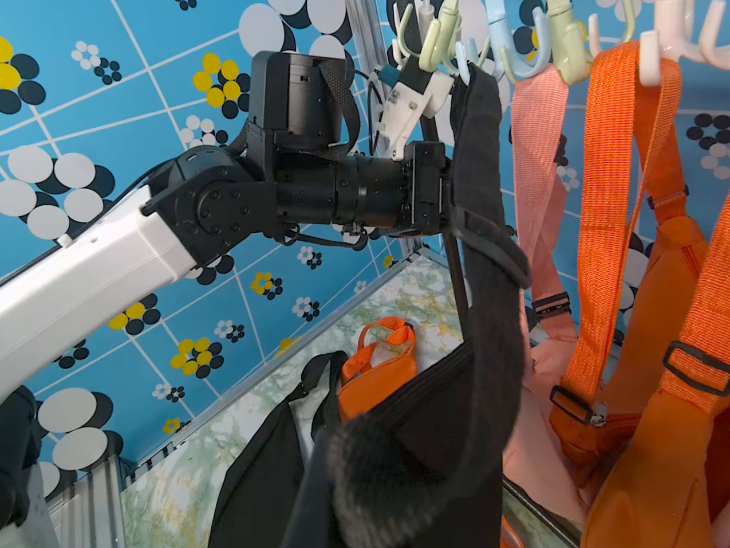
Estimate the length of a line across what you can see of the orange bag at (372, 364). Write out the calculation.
Physical size ≈ 16.4 cm
Edges: (342, 387), (414, 333)
Size in pixels = √((414 − 342)² + (387 − 333)²) = 90 px
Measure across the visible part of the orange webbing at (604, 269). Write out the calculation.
Physical size ≈ 22.8 cm
Edges: (583, 400), (636, 83)
Size in pixels = √((636 − 583)² + (400 − 83)²) = 321 px
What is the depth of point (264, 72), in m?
0.273
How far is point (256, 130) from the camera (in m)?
0.288
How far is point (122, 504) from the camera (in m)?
0.618
